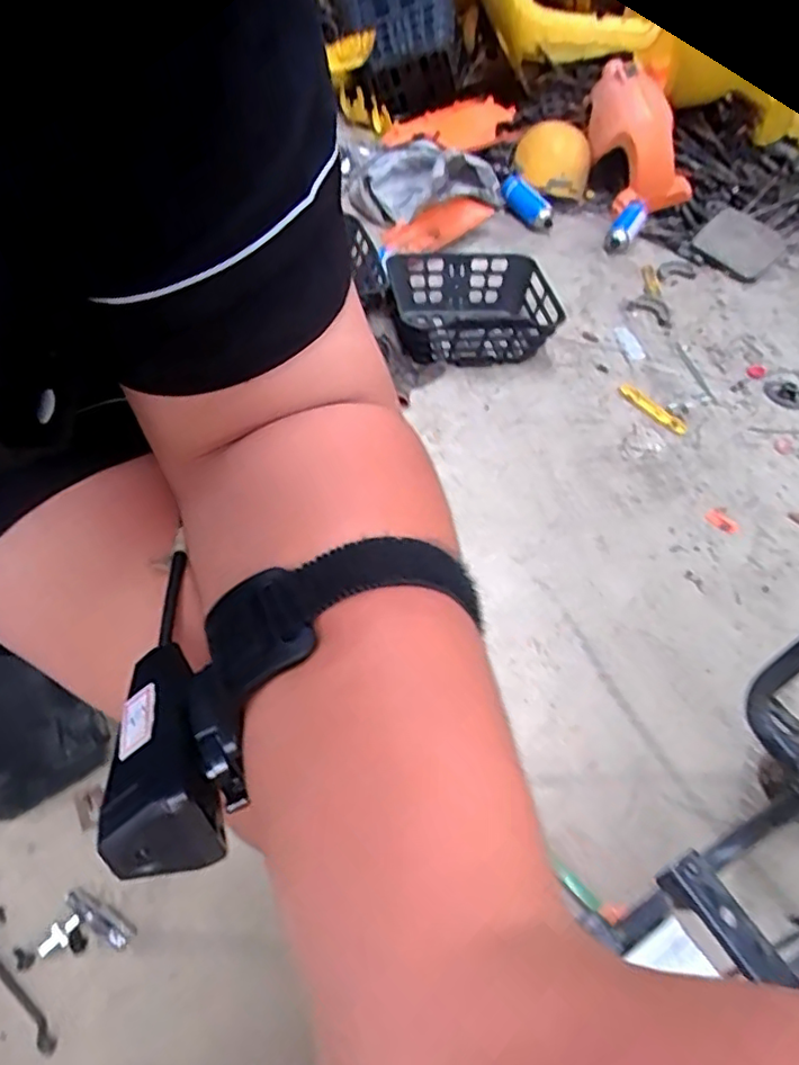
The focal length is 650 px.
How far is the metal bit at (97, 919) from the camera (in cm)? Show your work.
Edge pixels: (69, 892), (130, 942)
Physical size ≈ 7.8 cm
Size in pixels = √((130 − 69)² + (942 − 892)²) = 79 px
Distance = focal length × physical size ÷ size in pixels = 650 × 7.8 ÷ 79 = 64.2 cm
